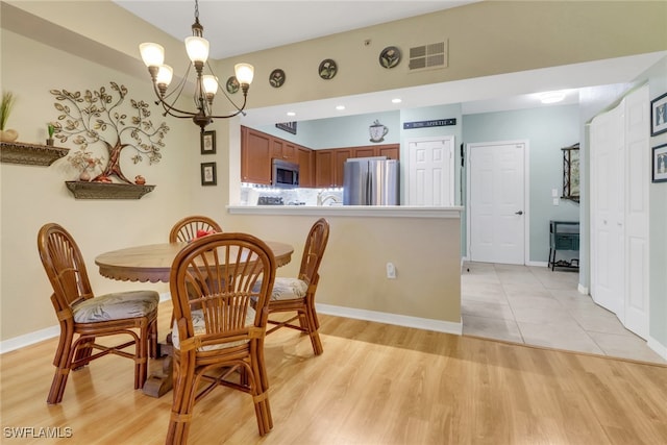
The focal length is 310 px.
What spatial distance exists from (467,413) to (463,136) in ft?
17.6

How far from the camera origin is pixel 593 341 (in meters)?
2.47

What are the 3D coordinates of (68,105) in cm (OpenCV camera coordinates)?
(-226, -99, 266)

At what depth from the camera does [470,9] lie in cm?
262

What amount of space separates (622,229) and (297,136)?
4.58 meters

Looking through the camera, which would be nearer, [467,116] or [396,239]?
[396,239]

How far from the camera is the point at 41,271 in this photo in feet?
8.36

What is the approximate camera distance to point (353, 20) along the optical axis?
2.87 meters

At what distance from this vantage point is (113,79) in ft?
9.87

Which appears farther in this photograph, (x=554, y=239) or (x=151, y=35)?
(x=554, y=239)

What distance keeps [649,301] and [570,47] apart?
2046mm

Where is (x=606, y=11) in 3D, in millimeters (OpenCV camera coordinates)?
(1989, -1536, 2281)

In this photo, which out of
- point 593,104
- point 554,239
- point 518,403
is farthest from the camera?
point 554,239

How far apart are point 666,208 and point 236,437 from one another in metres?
3.09

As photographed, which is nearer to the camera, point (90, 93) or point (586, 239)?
point (90, 93)

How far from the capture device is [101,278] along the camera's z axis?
3.00m

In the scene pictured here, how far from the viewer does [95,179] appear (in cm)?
283

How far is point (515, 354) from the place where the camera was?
226 centimetres

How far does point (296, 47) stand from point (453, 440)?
349 cm

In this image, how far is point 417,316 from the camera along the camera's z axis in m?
2.78

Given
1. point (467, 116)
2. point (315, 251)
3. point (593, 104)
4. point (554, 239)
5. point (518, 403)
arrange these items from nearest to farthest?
point (518, 403) < point (315, 251) < point (593, 104) < point (554, 239) < point (467, 116)

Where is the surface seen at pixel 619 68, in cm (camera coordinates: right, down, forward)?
(223, -120, 244)

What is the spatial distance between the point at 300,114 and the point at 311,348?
2.61 meters
